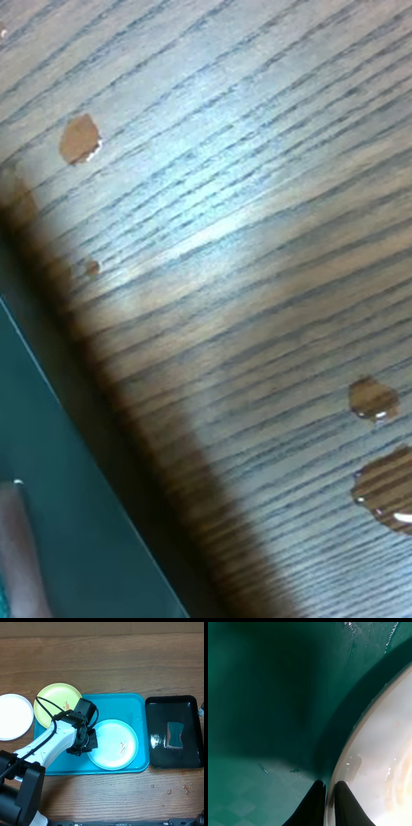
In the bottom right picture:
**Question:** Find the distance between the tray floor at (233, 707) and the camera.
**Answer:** Approximately 8.4 cm.

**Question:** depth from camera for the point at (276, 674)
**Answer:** 7.9 cm, roughly.

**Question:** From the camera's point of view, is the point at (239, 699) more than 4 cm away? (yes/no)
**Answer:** Yes.

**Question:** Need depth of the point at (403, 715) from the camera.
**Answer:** Looks like 8.5 cm.

